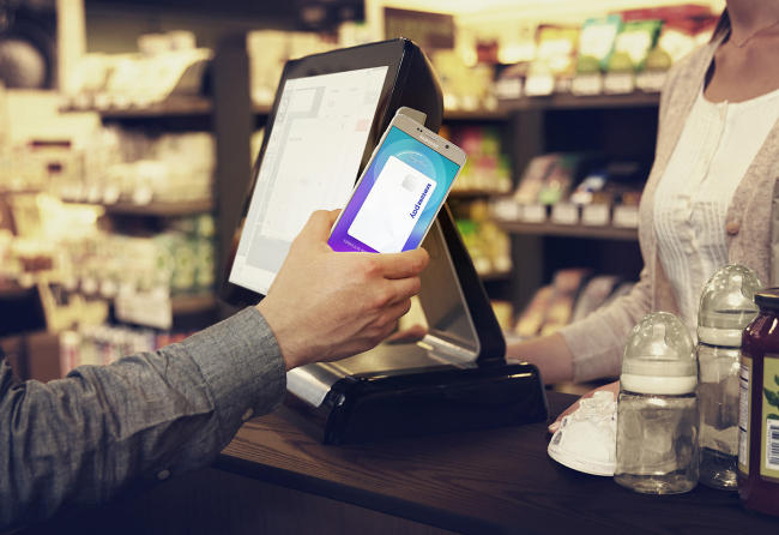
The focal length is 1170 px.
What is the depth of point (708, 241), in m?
1.49
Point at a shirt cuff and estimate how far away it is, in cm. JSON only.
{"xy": [240, 368], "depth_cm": 101.9}
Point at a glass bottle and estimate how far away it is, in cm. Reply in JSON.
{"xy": [722, 370], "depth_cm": 100.7}
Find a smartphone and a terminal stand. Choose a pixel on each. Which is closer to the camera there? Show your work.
Smartphone: at (398, 191), depth ~ 108.7 cm
Terminal stand: at (424, 368), depth ~ 122.8 cm
Depths: 108.7 < 122.8
Closer: smartphone
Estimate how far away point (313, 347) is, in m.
1.04
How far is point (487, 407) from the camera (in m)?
1.19
